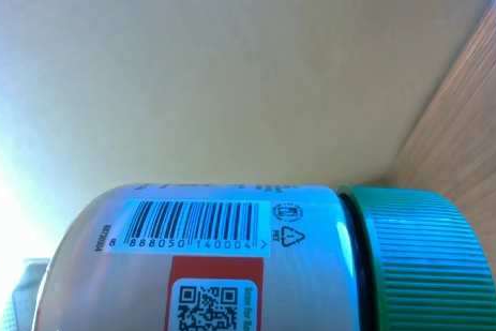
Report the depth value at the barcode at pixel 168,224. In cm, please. 7.0 cm
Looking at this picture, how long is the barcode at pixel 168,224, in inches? 1.2 in
